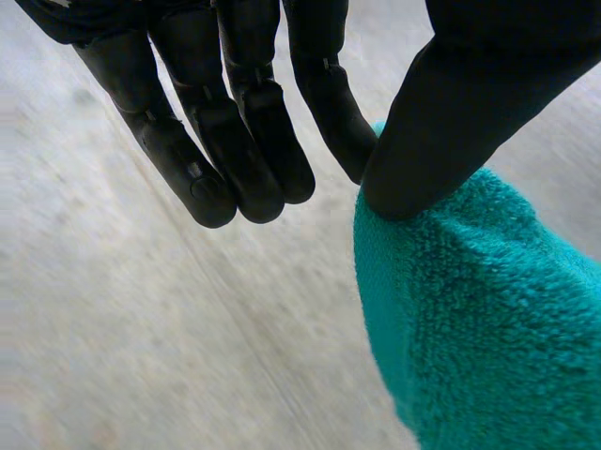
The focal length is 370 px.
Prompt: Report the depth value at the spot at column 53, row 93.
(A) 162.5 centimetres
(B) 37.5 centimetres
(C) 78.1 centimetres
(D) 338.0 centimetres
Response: C

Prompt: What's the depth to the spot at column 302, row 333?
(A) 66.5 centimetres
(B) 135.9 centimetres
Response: A

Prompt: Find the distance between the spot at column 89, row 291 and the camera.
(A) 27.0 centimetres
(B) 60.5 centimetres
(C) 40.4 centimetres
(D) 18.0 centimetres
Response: B

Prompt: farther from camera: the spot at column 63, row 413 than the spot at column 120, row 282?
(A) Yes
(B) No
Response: B

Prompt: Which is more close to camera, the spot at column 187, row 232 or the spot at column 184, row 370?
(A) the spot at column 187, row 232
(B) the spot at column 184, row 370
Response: B

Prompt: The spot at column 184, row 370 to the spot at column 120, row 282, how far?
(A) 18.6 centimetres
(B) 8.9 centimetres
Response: A

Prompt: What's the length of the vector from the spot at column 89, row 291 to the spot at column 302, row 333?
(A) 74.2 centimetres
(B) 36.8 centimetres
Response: B

